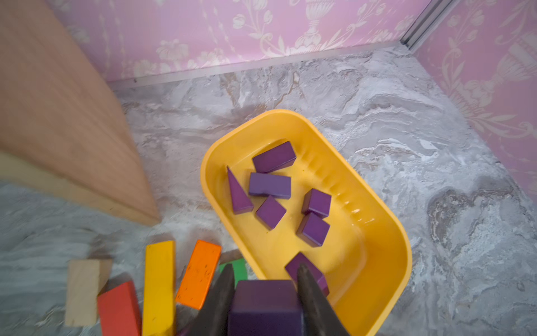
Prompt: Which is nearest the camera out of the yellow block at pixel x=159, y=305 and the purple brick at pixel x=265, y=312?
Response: the purple brick

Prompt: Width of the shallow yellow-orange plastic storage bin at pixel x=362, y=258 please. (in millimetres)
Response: 161 millimetres

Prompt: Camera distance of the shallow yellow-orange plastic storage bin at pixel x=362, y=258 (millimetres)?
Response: 258 millimetres

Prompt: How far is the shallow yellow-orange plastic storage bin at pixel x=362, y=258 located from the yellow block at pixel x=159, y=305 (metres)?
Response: 0.253 metres

